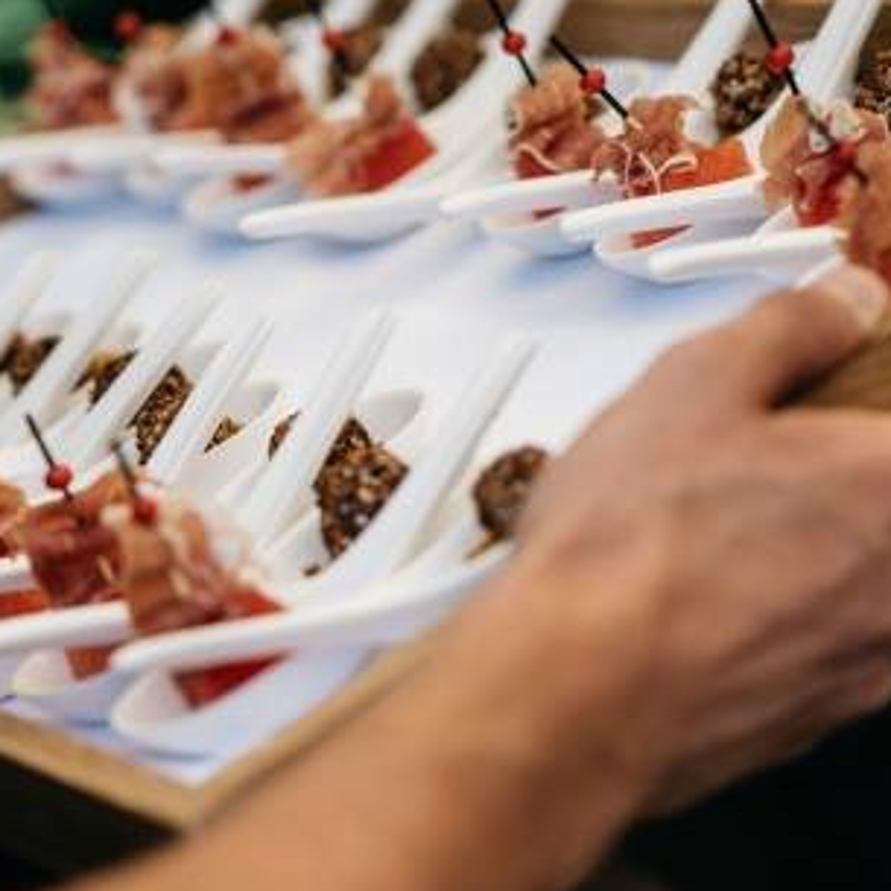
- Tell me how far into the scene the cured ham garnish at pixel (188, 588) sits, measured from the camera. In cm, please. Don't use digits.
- sixty centimetres
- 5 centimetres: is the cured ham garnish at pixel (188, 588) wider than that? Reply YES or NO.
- NO
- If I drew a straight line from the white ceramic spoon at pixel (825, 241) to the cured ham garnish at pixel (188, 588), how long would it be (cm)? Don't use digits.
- seventeen centimetres
